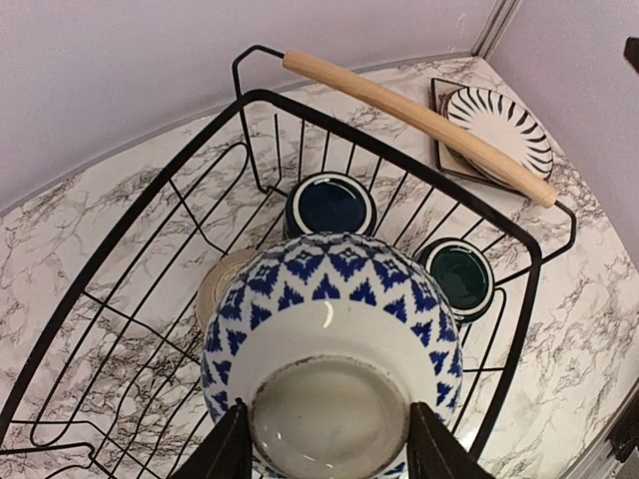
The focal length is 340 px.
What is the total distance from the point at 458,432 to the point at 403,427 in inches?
12.71

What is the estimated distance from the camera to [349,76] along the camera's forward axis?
241mm

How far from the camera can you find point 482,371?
35.9 cm

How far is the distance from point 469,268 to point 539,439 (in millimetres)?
279

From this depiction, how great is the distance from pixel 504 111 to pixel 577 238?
0.251 meters

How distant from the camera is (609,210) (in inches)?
19.14

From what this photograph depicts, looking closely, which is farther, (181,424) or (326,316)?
(181,424)

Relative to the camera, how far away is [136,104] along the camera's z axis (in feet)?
1.288

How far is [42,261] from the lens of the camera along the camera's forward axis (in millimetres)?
346

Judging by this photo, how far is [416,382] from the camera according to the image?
0.313ft

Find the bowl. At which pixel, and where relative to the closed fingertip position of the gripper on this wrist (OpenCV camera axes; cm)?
(334, 309), offset (0.2, -3.4, 0.7)

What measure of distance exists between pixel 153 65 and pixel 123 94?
5.8 centimetres

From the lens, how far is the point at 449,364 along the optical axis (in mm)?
105

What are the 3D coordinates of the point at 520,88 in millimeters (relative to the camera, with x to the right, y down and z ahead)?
(428, -347, 601)

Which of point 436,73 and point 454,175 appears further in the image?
point 436,73

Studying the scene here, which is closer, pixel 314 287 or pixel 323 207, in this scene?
pixel 314 287

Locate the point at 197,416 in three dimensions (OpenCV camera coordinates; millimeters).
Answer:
(-137, 181, 310)

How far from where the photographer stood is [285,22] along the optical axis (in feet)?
1.308
